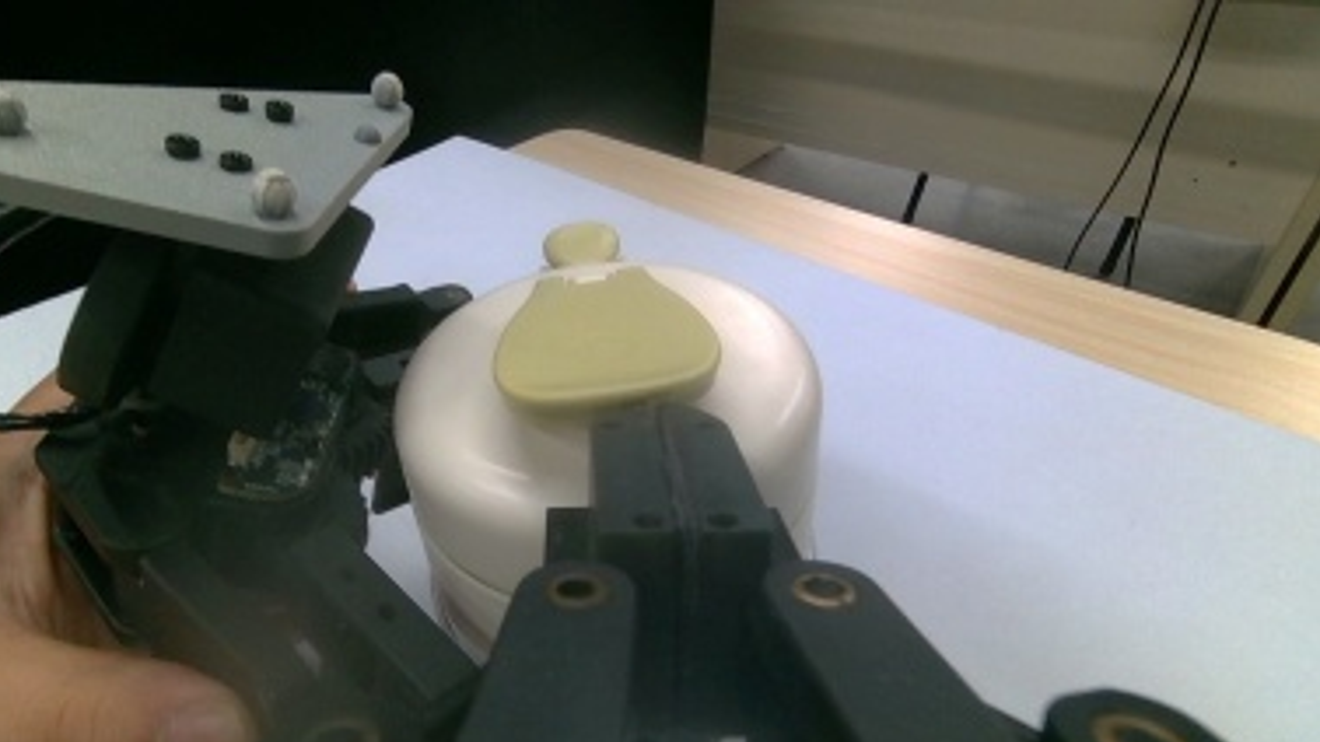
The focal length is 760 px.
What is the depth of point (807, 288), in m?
0.36
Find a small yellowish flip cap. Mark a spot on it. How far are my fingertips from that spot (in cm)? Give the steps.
Where the fingertips would meet: pixel (643, 478), depth ≈ 11.2 cm
Small yellowish flip cap: pixel (607, 341), depth ≈ 11.3 cm
Forward = object depth - fingertip depth = 11.3 - 11.2 = 0.1 cm
Right of the fingertips ≈ -0.5 cm
Down from the fingertips ≈ -2.0 cm
Total distance = √(forward² + right² + down²) = √(0.1² + (-0.5)² + (-2.0)²) = 2.1 cm
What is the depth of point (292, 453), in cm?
13.3
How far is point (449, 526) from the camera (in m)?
0.12
